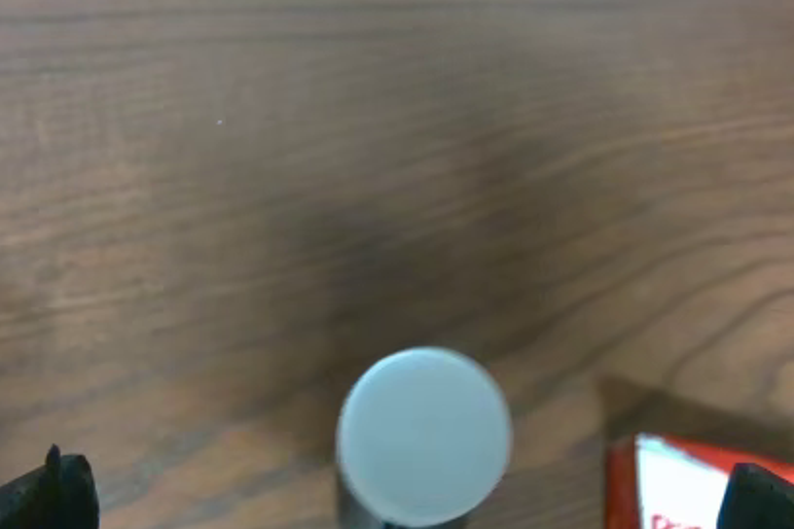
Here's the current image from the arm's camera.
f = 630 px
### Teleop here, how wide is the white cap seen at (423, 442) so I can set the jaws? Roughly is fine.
0.03 m

